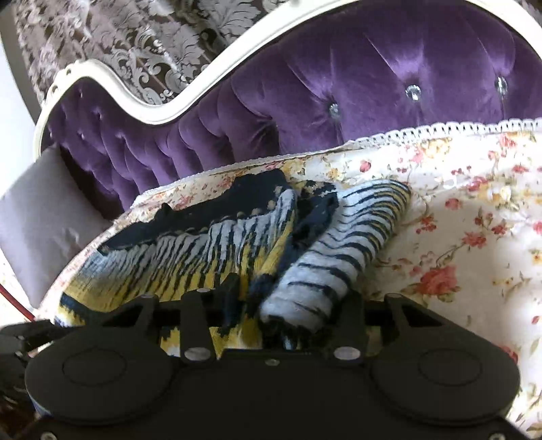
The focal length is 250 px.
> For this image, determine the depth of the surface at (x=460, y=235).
around 12.1 centimetres
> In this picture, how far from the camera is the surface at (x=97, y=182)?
around 63.8 centimetres
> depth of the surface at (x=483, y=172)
around 14.5 centimetres
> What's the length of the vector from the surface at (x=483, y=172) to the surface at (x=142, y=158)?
around 65.0 centimetres
